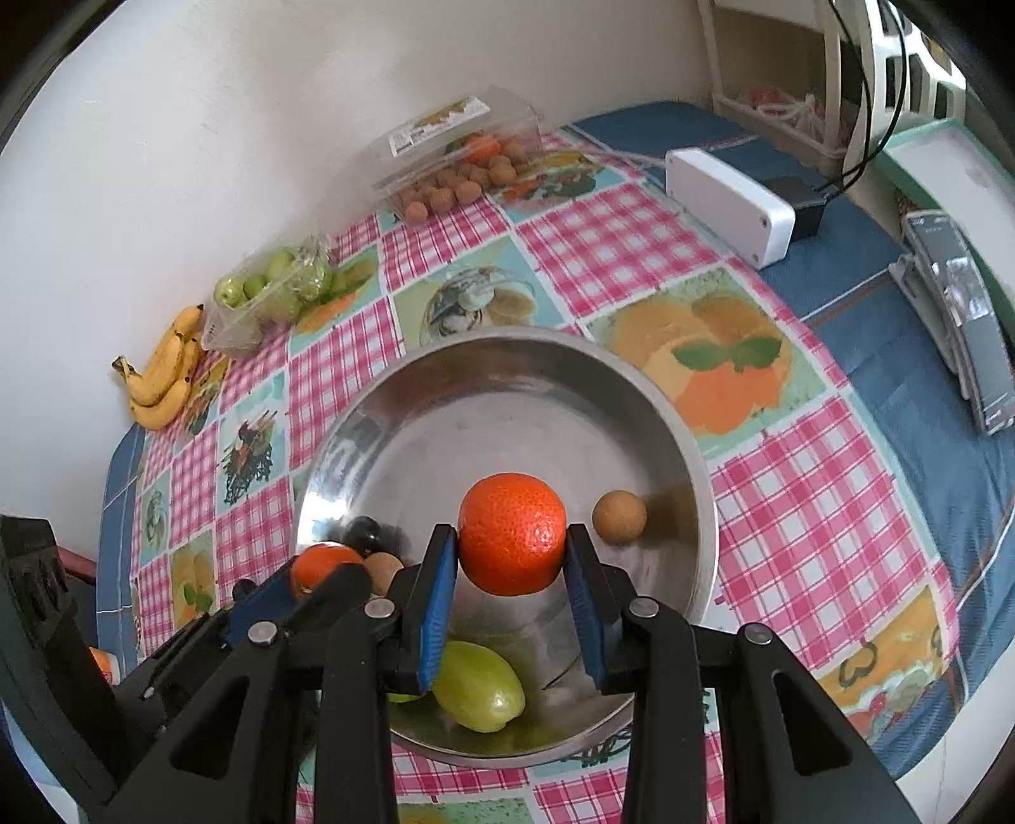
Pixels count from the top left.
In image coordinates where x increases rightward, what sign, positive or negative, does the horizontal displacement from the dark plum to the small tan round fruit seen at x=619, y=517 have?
Positive
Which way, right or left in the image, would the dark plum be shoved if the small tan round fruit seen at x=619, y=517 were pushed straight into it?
Left
